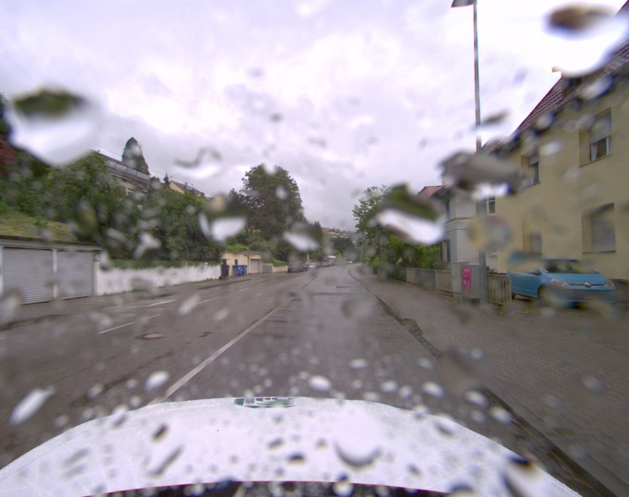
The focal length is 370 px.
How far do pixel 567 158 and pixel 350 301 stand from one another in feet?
31.1

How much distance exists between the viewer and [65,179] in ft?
70.9

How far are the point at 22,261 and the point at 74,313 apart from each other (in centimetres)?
310

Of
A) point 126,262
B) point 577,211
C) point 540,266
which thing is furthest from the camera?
point 126,262

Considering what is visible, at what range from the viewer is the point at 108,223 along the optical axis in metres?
17.7

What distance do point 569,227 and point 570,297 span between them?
492 centimetres

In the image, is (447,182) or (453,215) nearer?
(453,215)

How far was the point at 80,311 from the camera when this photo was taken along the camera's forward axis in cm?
1197

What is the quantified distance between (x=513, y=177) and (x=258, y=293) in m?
13.2

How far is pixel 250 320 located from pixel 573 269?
9156 mm

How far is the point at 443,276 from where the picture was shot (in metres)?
16.2

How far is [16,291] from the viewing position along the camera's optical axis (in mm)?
11951

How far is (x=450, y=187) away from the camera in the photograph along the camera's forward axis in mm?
26800

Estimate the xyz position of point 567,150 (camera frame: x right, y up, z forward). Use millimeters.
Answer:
(9046, 3533, 15282)

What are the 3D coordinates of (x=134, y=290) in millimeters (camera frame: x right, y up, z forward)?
(-10380, -2373, 19607)

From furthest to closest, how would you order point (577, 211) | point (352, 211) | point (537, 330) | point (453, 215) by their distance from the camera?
point (352, 211) → point (453, 215) → point (577, 211) → point (537, 330)

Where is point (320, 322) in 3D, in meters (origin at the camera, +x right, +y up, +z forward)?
(0.07, -1.82, 9.13)

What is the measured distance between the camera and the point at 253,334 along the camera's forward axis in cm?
743

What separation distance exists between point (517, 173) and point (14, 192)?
35507 millimetres

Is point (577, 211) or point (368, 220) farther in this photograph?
point (368, 220)

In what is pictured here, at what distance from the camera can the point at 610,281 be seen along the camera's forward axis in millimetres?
11589

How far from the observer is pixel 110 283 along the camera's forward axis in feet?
57.4

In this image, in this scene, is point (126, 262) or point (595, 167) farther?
point (126, 262)
